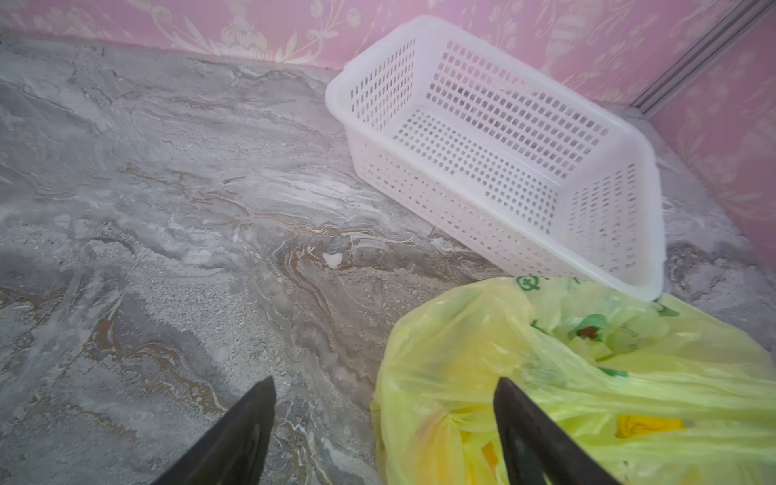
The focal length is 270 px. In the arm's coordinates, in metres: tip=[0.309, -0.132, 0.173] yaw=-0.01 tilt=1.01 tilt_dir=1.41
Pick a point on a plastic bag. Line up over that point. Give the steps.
Plastic bag: at (653, 381)
Where the gripper would land: (337, 403)
Gap right in the picture ≈ 0.156 m
Gap up in the picture ≈ 0.008 m
Picture right, in the arm's axes = (cos(yaw), sin(yaw)) = (cos(-0.01), sin(-0.01)) = (1.000, -0.010)
Picture up, in the arm's axes = (-sin(yaw), cos(yaw)) = (0.010, 1.000)
Move = gap right × picture right + gap up × picture up = 0.156 × (1.000, -0.010) + 0.008 × (0.010, 1.000) = (0.156, 0.006) m
Goal = tip + move = (0.309, -0.132) + (0.156, 0.006) = (0.465, -0.126) m
Distance to move = √(0.156² + 0.006²) = 0.156 m
Lined up before the move (within 0.02 m)? 0.156 ≥ 0.02, so no
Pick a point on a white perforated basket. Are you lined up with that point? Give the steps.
White perforated basket: at (494, 152)
Where the gripper would land: (337, 403)
Gap right in the picture ≈ 0.220 m
Gap up in the picture ≈ 0.323 m
Picture right, in the arm's axes = (cos(yaw), sin(yaw)) = (cos(-0.01), sin(-0.01)) = (1.000, -0.010)
Picture up, in the arm's axes = (-sin(yaw), cos(yaw)) = (0.010, 1.000)
Move = gap right × picture right + gap up × picture up = 0.220 × (1.000, -0.010) + 0.323 × (0.010, 1.000) = (0.223, 0.321) m
Goal = tip + move = (0.309, -0.132) + (0.223, 0.321) = (0.532, 0.189) m
Distance to move = √(0.223² + 0.321²) = 0.391 m
Lined up (within 0.02 m)? 0.391 ≥ 0.02, so no
